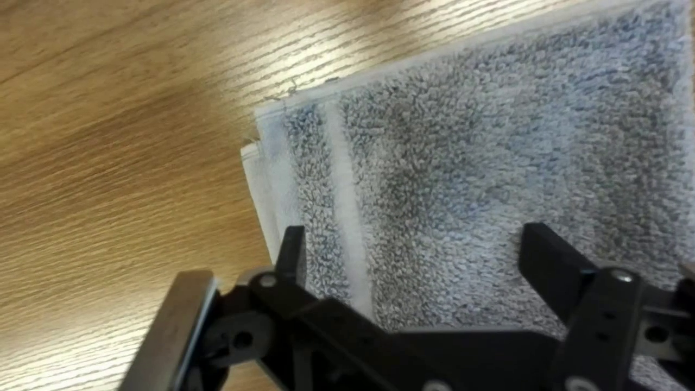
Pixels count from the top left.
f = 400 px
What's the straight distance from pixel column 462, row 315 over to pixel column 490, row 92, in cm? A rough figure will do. 11
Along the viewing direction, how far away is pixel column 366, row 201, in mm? 200
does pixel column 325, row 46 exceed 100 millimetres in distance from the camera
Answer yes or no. Yes
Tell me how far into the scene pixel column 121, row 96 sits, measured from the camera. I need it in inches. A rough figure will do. 9
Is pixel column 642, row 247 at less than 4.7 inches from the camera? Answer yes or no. No
